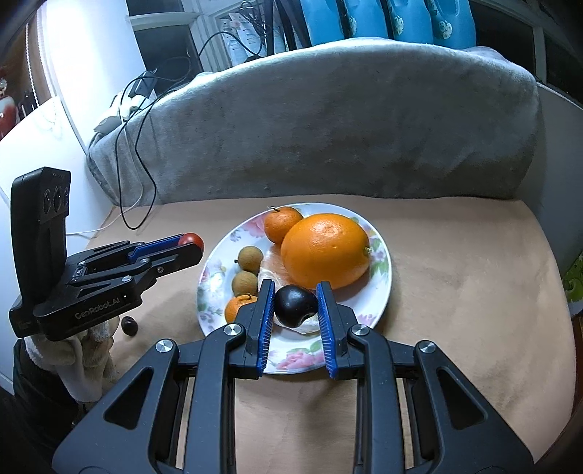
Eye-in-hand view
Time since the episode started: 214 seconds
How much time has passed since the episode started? 214 seconds have passed since the episode started.
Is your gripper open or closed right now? Partly open
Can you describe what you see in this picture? A floral-patterned plate holding several round, food-like items sits on a light brown table, with my gripper in front, another black robot arm on the left and a grey fabric-covered barrier behind.
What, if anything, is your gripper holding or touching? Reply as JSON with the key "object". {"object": "dark round object"}
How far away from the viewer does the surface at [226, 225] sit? Roughly 12.0 inches
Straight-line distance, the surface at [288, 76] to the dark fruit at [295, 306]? Roughly 8.4 inches
